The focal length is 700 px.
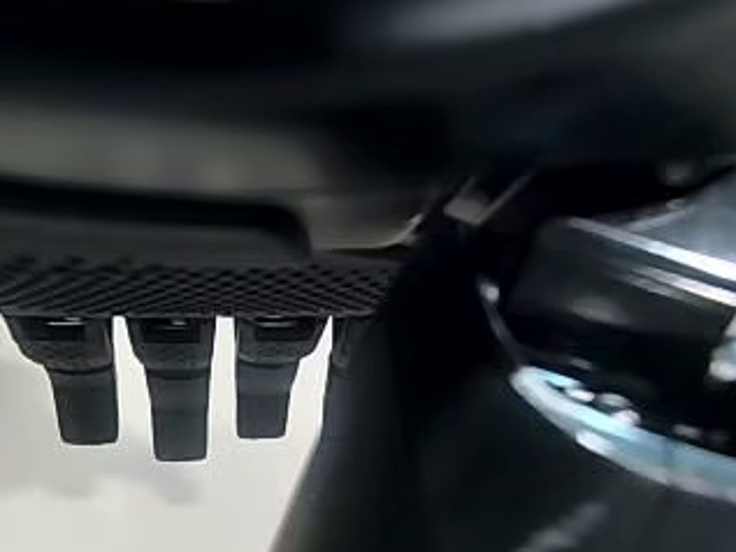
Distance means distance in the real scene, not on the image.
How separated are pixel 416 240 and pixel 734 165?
29 millimetres

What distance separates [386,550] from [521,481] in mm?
16

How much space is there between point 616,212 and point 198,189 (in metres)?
0.036

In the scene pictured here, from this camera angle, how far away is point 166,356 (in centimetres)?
12.5

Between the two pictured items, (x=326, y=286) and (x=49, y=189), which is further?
(x=326, y=286)

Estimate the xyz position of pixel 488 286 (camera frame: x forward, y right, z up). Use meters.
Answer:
(0.067, 0.011, -0.001)

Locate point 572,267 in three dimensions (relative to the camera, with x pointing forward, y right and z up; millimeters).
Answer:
(65, 17, 0)

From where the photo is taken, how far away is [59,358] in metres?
0.121

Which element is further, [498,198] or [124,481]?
[124,481]

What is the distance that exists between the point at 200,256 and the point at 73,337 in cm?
5.7

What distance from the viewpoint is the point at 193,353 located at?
0.126m

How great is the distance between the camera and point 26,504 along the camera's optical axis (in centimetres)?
22.0

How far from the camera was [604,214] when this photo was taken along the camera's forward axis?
0.066 m

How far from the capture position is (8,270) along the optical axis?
0.240ft

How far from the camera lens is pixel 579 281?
66mm

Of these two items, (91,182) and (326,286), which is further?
(326,286)

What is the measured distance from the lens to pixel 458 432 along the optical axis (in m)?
0.064

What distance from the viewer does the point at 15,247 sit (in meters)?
0.065

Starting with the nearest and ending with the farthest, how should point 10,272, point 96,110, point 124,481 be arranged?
point 96,110 → point 10,272 → point 124,481

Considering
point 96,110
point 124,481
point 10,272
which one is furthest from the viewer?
point 124,481

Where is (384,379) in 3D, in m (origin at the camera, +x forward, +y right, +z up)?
(0.071, 0.002, -0.010)

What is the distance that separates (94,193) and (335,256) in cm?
2.8
